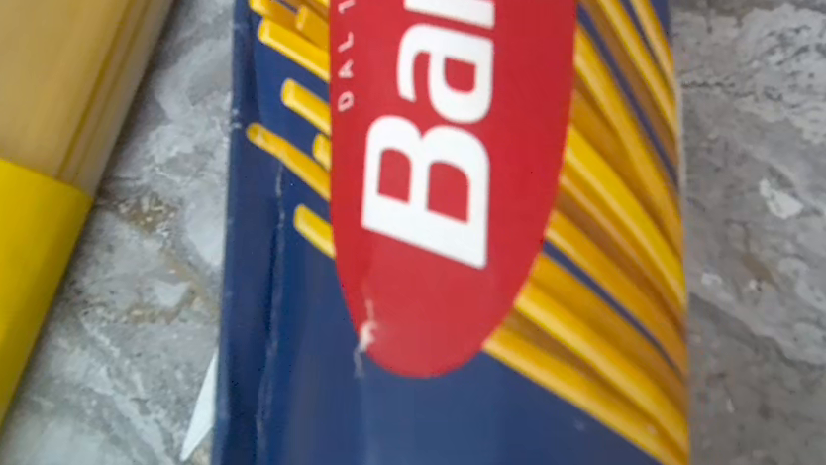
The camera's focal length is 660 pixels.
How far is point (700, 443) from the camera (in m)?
0.104
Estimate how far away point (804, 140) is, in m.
0.115
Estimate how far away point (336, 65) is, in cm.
8.1
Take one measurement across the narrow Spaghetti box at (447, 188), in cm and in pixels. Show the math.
Actual size ≈ 5.4 cm
Opposite edges: (230, 188), (679, 188)
Size in the image = 679 − 230 = 449 px
